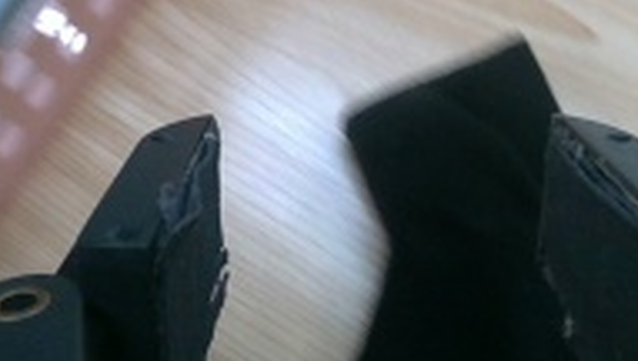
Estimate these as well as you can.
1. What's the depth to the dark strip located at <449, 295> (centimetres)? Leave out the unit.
19.8
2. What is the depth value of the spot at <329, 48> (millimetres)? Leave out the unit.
212
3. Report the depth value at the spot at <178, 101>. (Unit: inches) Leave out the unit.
8.3
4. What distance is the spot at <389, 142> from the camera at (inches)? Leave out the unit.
8.1
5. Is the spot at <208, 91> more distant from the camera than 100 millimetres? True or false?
True.
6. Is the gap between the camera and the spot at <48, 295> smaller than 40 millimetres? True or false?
False.
